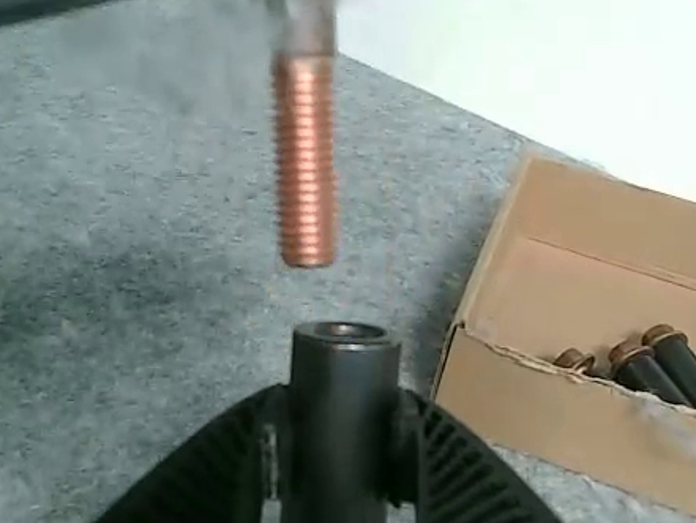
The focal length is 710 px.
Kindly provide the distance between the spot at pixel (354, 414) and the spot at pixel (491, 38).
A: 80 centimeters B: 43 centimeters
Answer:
B
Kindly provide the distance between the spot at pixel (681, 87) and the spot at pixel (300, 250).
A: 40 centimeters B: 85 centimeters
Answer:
A
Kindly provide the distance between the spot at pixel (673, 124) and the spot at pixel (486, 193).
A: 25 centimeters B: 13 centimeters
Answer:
B
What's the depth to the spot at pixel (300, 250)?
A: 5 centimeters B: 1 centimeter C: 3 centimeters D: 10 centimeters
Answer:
D
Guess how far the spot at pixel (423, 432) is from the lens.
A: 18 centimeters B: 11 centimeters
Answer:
B
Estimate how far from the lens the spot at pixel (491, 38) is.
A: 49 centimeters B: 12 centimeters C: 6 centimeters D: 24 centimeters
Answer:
A
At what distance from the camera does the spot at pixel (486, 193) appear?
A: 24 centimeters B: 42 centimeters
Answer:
B
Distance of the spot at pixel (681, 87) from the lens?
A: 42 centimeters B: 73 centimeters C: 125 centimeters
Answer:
A
